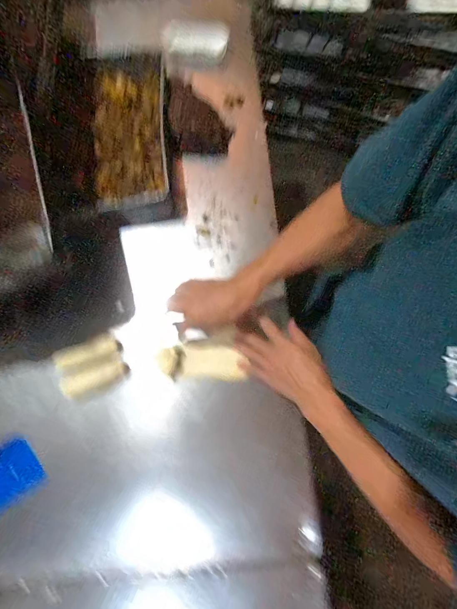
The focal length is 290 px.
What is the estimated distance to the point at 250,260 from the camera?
0.550 m

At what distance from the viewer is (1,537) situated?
45.3 cm

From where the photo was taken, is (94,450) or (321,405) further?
(94,450)

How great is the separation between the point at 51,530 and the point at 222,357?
0.382 metres

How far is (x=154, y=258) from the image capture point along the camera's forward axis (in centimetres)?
57.1

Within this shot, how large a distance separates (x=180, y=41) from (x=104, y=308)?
0.637 metres

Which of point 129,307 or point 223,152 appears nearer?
point 129,307

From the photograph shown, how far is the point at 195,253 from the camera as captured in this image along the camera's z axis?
57.5 cm

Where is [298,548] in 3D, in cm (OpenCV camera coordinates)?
(11.0, 38.5, 45.5)

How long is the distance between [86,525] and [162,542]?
0.407 ft

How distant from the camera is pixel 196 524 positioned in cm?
47.2

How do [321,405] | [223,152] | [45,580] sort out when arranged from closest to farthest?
[321,405] < [45,580] < [223,152]

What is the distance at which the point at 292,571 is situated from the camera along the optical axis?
1.464ft

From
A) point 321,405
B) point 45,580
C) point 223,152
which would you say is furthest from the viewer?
point 223,152

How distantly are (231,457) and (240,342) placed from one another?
0.645 feet

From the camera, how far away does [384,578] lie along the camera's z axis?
1.383ft

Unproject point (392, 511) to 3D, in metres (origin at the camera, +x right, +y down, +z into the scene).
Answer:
(0.188, 0.238, 0.332)

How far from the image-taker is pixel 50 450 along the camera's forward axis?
0.484m

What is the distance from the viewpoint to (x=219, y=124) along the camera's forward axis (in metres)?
0.609

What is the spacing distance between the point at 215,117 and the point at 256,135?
14.0 centimetres

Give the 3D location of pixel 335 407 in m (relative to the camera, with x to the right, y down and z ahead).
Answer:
(0.143, 0.138, 0.387)

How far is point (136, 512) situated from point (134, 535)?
29 mm

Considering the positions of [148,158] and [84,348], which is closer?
[84,348]
